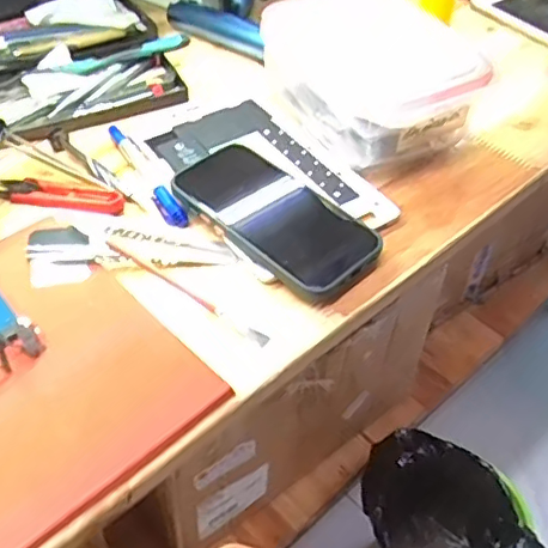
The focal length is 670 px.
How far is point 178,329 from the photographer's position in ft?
1.333

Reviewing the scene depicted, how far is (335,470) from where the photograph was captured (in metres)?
0.963

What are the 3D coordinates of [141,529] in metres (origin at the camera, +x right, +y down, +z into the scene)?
(-0.172, 0.331, 0.869)

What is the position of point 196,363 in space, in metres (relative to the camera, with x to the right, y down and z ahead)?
(-0.045, 0.052, 0.389)

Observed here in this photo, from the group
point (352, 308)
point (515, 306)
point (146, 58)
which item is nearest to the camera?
point (352, 308)

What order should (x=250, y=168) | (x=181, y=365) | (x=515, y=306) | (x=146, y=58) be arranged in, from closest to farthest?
1. (x=181, y=365)
2. (x=250, y=168)
3. (x=146, y=58)
4. (x=515, y=306)

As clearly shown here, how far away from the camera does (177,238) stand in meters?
0.462

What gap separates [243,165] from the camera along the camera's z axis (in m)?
0.487

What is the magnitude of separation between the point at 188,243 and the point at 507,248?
2.701ft

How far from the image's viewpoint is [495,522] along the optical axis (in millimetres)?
856

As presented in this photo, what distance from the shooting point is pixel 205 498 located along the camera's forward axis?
2.536 ft

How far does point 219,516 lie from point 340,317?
19.87 inches

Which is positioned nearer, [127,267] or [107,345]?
[107,345]

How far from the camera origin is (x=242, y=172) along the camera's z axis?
484 mm

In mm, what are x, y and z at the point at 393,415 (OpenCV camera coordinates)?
(176, 210, 997)

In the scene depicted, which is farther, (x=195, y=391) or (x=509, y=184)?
(x=509, y=184)

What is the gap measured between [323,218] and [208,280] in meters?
0.091

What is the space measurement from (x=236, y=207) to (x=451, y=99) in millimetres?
177

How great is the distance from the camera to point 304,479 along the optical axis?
944mm

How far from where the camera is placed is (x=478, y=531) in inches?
34.34

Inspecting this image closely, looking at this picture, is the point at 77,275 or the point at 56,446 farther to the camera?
the point at 77,275

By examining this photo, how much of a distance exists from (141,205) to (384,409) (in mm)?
615

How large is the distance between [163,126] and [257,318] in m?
0.208
